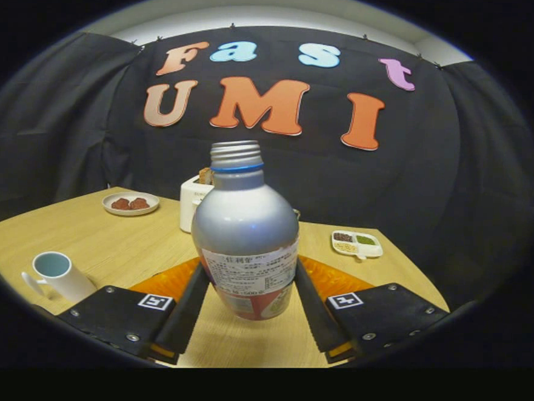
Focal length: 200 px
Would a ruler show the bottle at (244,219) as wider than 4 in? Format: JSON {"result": false}
